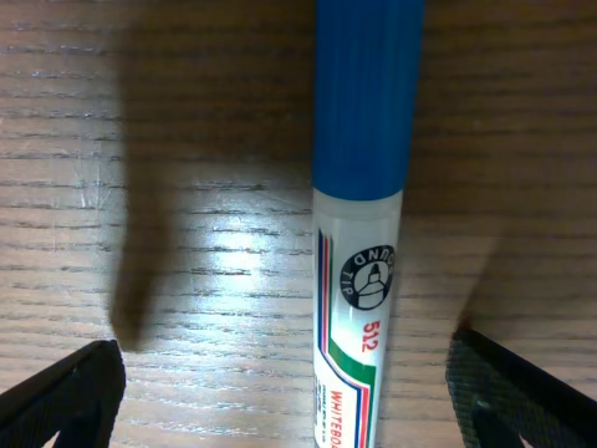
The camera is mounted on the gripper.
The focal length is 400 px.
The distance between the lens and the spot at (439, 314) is 3.6 in.
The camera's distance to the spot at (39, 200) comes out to 3.2 in.
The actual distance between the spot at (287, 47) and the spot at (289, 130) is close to 0.5 in.
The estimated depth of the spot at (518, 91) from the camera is 2.7 in.
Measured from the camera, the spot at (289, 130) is 2.9 in away.
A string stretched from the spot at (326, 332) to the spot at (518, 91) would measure 2.1 in.
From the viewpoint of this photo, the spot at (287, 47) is 2.6 in away.
